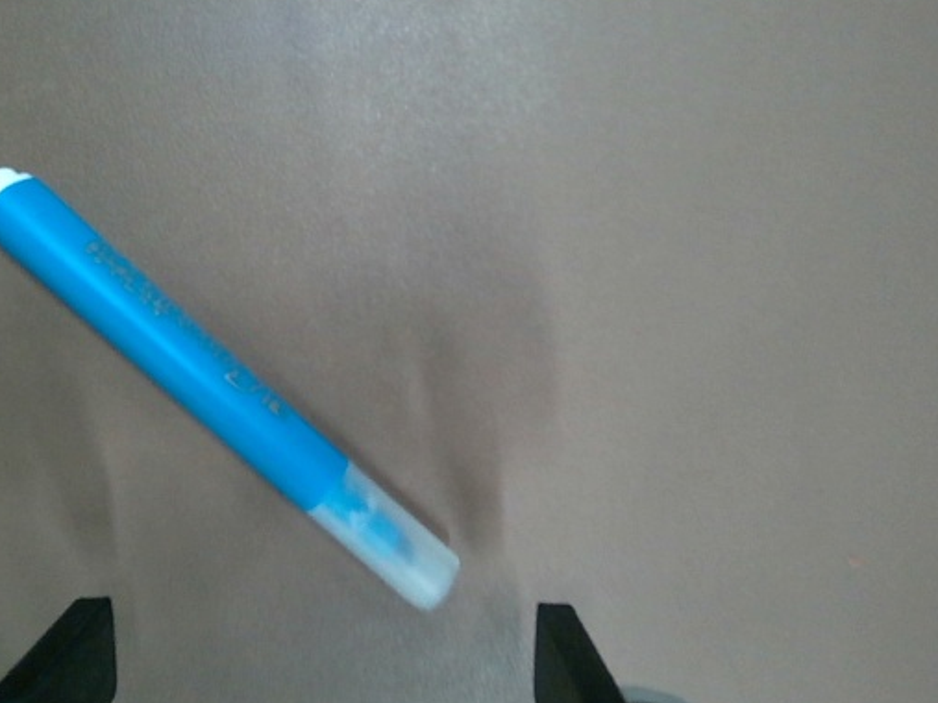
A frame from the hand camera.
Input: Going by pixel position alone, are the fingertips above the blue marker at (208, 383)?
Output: no
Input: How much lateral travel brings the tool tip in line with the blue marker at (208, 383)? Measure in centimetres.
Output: left: 2.5
